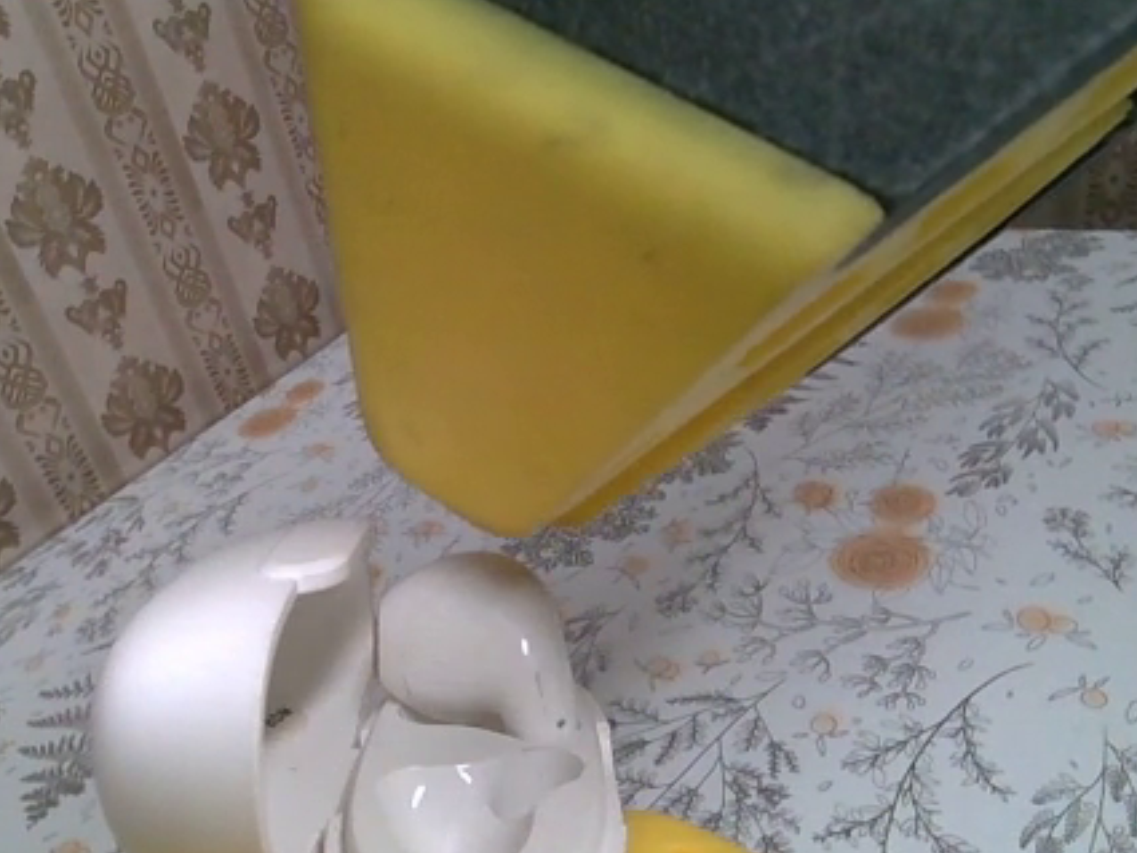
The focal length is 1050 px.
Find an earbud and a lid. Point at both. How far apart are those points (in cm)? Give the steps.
Earbud: at (466, 629), depth ≈ 8.4 cm
Lid: at (236, 688), depth ≈ 6.4 cm
Difference across the image ≈ 1.4 cm
Depth difference = 8.4 − 6.4 = 2.0 cm
Straight-line distance = √(difference across the image² + depth difference²) = √(1.4² + 2.0²) = 2.4 cm
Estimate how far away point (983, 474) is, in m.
0.47
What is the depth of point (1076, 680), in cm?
36.3
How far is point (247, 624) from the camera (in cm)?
6.8
